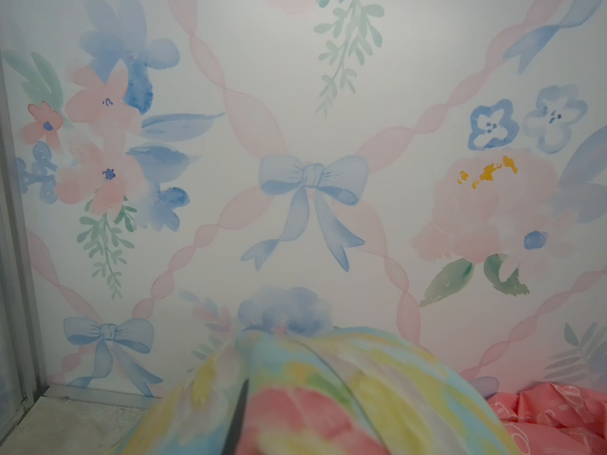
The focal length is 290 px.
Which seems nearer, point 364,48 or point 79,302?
point 364,48

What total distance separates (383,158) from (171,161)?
274 mm

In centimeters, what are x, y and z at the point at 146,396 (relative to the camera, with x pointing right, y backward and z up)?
(-26.8, -46.9, -26.9)

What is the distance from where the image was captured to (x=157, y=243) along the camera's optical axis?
39.4cm

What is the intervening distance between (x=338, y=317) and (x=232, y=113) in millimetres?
314

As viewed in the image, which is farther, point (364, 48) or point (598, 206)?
point (598, 206)

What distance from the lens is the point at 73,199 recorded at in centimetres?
36.0

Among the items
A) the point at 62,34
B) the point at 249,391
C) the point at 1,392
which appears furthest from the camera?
the point at 1,392

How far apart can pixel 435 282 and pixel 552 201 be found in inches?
6.92

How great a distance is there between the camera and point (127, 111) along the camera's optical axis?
0.337m

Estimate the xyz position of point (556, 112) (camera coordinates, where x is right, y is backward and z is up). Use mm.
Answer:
(304, -406, 132)

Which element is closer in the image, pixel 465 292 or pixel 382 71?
pixel 382 71

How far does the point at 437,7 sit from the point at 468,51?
0.198ft

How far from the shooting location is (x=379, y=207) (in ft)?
1.370

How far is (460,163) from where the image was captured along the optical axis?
412mm

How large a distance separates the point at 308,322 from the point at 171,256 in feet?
0.743

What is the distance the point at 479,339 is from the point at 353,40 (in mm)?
450

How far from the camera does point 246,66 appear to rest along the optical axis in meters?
0.342

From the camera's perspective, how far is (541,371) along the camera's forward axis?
53.2 cm

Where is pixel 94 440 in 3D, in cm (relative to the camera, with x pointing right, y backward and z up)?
(-29.2, -37.5, -27.8)

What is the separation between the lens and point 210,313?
437 mm

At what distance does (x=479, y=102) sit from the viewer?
391mm

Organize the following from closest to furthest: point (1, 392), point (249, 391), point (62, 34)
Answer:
point (249, 391) → point (62, 34) → point (1, 392)
